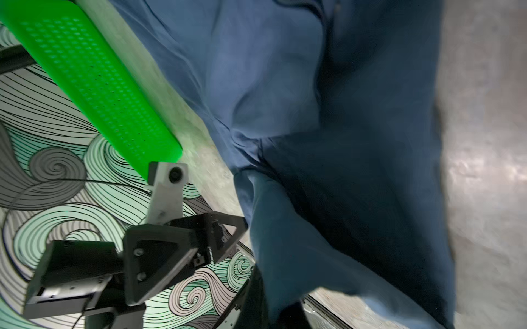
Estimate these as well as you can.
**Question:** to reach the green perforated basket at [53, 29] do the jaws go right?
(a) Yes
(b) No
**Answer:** b

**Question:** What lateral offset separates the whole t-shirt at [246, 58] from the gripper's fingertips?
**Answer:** Left 1.2 centimeters.

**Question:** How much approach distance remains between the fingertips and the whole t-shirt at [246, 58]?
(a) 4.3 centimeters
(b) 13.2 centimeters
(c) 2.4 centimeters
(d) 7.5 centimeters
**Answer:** a

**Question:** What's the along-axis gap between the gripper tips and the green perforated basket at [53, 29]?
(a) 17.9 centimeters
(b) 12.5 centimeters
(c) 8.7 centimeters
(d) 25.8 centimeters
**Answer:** d

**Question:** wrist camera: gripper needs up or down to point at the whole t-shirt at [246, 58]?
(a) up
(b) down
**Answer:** a

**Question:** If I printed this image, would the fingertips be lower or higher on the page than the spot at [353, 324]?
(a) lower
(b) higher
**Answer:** b

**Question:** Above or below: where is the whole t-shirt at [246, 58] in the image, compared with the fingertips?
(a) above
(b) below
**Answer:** a

